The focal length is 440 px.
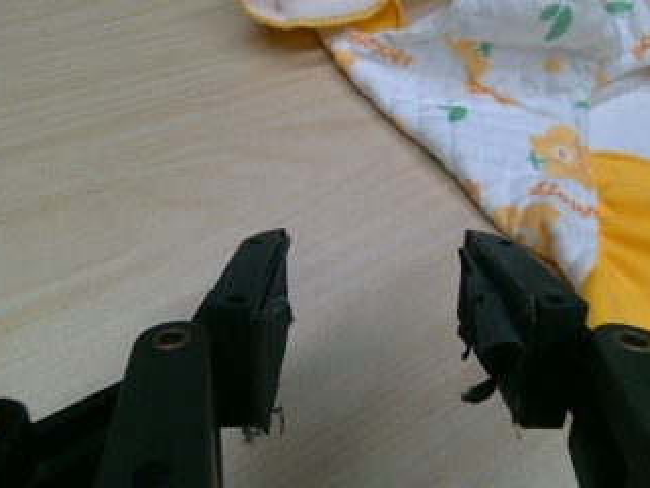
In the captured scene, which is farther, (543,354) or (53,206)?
(53,206)

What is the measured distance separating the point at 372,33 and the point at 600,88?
0.103 metres

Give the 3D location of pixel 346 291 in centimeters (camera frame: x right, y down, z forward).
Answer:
(0.6, 1.4, 13.1)

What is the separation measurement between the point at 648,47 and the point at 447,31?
0.317 feet

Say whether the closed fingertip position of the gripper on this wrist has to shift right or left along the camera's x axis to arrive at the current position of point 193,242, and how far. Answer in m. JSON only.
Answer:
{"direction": "left", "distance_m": 0.054}

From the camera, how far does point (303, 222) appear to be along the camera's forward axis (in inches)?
5.65

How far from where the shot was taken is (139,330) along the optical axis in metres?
0.120

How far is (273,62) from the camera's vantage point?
18.8 centimetres

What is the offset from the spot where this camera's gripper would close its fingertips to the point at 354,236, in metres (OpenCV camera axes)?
(-0.004, -0.009, 0.030)

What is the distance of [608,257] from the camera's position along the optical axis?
143 mm

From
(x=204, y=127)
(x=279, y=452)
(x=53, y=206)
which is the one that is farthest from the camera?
(x=204, y=127)

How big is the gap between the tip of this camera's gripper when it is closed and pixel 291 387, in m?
0.038

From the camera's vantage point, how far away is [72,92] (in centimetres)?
16.9

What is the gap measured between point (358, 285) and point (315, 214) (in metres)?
0.029

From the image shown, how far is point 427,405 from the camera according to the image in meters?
0.114

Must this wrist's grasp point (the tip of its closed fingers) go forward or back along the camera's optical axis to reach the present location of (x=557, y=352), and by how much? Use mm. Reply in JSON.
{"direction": "back", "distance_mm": 47}

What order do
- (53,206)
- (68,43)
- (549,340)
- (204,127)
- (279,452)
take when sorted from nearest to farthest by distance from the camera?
(549,340) < (279,452) < (53,206) < (204,127) < (68,43)

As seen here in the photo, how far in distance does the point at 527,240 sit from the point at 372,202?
0.174 feet

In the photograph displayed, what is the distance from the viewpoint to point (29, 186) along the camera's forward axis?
144mm

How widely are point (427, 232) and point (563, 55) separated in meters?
0.103

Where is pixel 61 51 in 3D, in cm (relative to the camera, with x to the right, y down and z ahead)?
(-10.8, -7.9, 18.2)

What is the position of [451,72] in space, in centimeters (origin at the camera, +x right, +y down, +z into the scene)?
(5.3, -7.1, 18.1)

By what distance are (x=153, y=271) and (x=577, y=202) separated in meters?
0.140

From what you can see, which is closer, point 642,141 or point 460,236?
point 460,236

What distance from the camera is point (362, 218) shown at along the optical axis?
0.146 metres

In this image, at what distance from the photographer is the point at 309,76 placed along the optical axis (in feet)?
0.607

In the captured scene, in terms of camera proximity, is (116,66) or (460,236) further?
(116,66)
